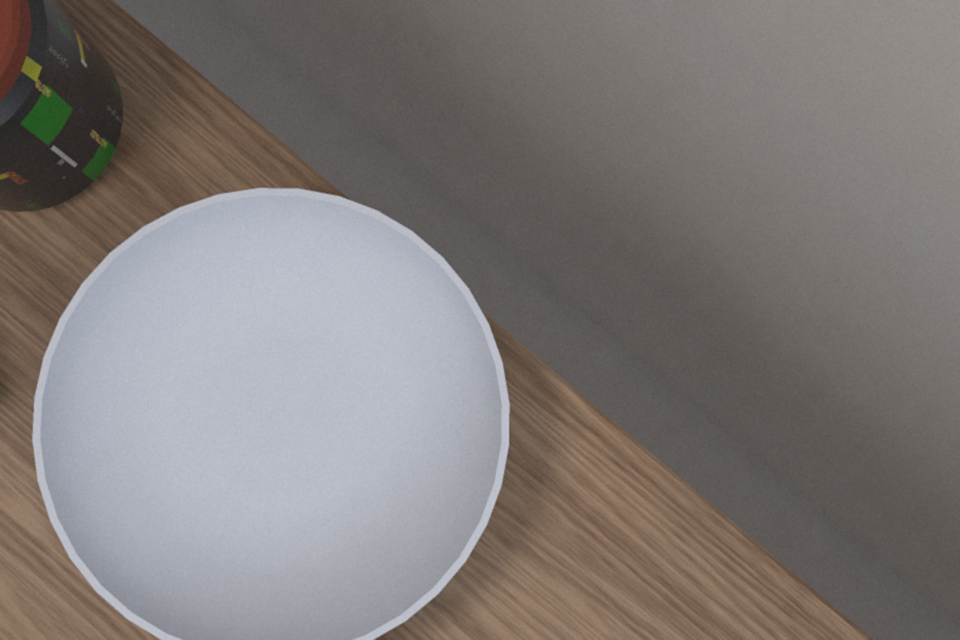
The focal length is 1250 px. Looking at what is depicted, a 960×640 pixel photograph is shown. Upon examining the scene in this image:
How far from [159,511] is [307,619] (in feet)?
0.257

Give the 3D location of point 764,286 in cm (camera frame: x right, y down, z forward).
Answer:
(18.5, -2.2, 81.3)

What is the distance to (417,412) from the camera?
0.532 m

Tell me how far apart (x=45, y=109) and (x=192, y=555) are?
0.189 metres

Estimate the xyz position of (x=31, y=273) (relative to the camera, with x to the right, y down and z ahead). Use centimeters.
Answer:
(-19.5, -2.0, 54.1)

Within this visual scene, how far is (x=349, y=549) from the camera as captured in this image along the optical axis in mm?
523

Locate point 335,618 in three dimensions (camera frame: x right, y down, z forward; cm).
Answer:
(-5.8, 12.0, 50.1)

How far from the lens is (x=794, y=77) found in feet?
1.738

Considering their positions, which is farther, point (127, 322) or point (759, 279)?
point (759, 279)

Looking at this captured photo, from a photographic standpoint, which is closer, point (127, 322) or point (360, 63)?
point (127, 322)

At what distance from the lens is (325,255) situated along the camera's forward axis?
0.527 meters

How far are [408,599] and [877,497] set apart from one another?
720mm

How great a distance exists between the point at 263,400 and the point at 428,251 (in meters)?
0.101

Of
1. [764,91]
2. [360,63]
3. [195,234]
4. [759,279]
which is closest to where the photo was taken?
[195,234]

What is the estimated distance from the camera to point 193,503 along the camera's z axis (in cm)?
52.8

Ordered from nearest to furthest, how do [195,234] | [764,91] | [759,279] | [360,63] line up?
[195,234], [764,91], [759,279], [360,63]

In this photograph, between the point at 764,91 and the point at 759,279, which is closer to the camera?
the point at 764,91

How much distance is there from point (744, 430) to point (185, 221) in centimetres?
88.6

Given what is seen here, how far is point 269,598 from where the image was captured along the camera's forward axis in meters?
0.512

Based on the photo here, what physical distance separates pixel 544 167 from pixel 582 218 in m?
0.071

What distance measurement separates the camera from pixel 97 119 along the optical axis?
0.509 meters

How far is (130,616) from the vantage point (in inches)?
18.96

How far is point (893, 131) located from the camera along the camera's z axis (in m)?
0.507
